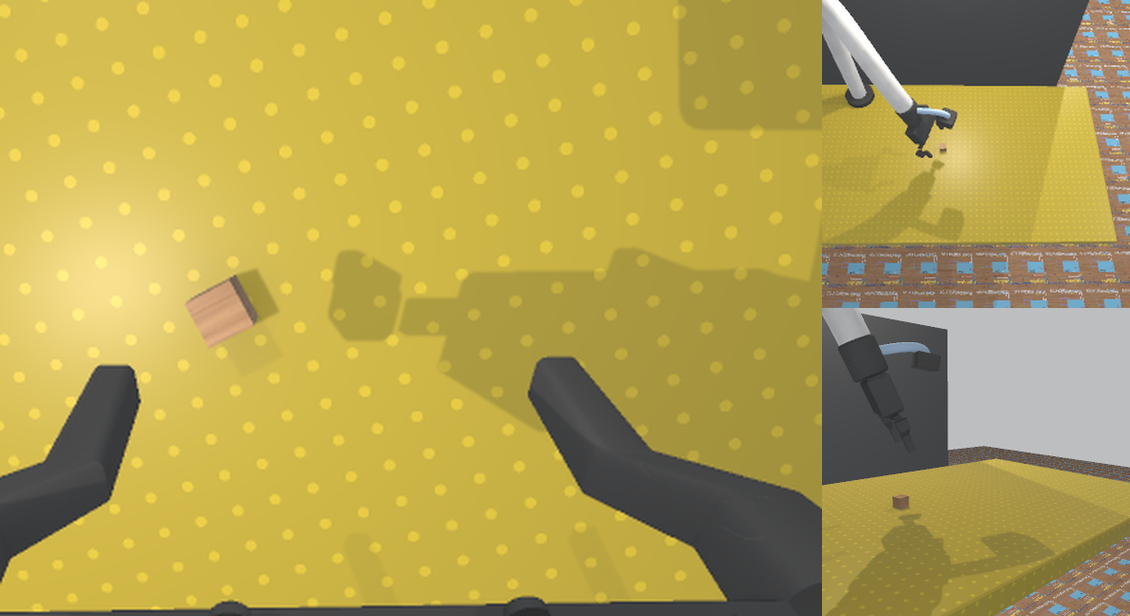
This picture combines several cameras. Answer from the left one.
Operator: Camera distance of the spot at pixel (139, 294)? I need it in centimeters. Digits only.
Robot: 20.9
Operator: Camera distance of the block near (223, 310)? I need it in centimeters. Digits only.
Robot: 19.8
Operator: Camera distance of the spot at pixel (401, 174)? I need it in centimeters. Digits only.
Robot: 22.2
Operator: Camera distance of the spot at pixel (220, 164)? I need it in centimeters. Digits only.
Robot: 20.7
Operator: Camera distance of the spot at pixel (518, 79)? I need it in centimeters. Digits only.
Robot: 22.5
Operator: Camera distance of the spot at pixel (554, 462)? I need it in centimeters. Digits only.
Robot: 25.4
